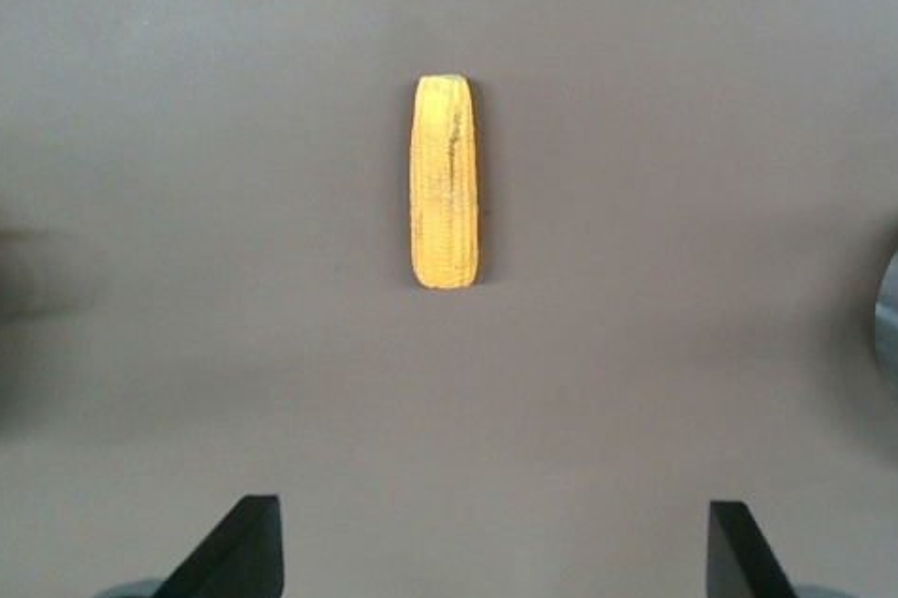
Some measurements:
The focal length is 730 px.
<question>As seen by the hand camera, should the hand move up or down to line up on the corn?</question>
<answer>up</answer>
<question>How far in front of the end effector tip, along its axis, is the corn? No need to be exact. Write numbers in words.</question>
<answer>three hundred sixty millimetres</answer>
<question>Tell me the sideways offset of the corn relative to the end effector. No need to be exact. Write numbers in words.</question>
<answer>left sixty-one millimetres</answer>
